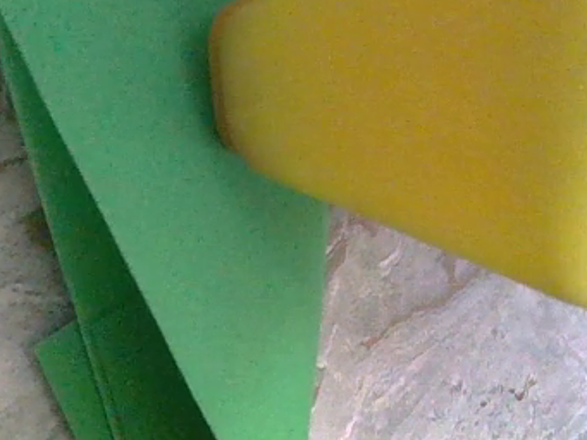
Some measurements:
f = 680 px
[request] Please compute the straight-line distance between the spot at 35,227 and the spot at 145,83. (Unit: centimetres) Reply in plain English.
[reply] Measured point to point, the spot at 35,227 and the spot at 145,83 are 2 centimetres apart.
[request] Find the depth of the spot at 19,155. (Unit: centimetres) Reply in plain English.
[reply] The spot at 19,155 lies at roughly 7 centimetres from the camera.
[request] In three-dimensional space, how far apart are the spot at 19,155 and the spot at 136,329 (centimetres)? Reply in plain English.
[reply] The estimated distance from the spot at 136,329 to the spot at 19,155 is 2 centimetres.
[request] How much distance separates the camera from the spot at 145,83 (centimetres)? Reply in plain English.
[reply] The spot at 145,83 has a depth from the camera of 7 centimetres.
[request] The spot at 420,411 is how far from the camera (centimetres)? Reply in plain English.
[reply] The spot at 420,411 sits 13 centimetres from the camera.
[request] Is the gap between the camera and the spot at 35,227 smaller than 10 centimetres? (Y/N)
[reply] Y
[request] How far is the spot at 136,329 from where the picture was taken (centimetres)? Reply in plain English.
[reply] In camera coordinates, the spot at 136,329 has a depth of 7 centimetres.
